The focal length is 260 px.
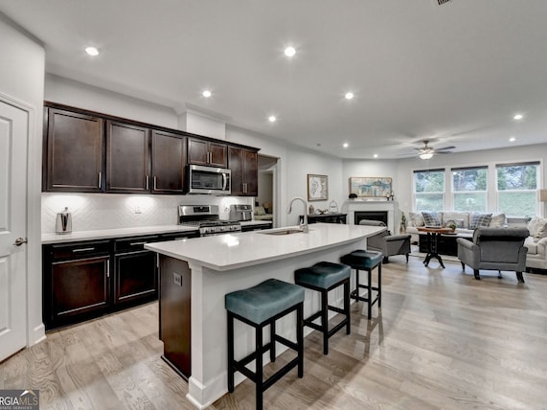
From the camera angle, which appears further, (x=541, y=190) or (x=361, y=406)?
(x=541, y=190)

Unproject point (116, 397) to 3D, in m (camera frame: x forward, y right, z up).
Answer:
(1.77, -1.05, -1.29)

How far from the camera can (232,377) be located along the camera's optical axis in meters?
1.77

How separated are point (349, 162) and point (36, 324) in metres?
8.22

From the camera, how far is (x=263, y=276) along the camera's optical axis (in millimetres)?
2068

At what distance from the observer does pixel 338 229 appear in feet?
10.5

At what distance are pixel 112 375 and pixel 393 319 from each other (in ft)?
8.76

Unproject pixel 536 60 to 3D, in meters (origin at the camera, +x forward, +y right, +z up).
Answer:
(2.54, 2.74, 1.50)

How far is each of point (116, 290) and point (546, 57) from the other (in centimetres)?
526

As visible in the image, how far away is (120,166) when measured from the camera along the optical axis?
3330mm

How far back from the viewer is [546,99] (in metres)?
3.48

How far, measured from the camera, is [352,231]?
2.96m

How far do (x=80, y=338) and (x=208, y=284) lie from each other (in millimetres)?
1829

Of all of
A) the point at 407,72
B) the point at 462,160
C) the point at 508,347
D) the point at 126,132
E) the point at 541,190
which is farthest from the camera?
the point at 462,160

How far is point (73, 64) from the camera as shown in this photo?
2.87 meters

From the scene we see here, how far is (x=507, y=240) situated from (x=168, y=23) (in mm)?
5435

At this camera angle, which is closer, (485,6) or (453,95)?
(485,6)

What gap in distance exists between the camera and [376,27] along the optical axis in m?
2.15

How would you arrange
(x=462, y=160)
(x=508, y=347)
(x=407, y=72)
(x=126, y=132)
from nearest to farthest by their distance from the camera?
(x=508, y=347) → (x=407, y=72) → (x=126, y=132) → (x=462, y=160)

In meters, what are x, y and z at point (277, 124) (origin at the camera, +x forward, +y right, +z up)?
(4.88, 0.09, 1.54)

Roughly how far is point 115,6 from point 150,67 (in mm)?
879

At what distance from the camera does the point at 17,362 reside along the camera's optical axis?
2.18 meters

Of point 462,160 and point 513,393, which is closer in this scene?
point 513,393
